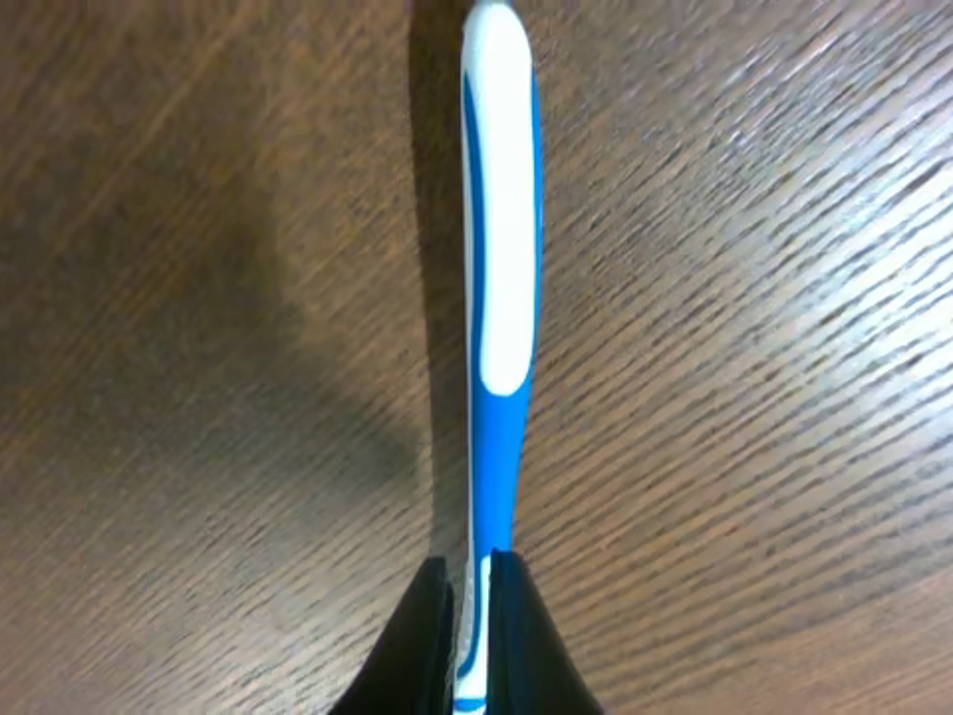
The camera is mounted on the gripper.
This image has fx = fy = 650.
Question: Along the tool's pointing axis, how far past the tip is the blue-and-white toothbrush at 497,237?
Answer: approximately 0.6 in

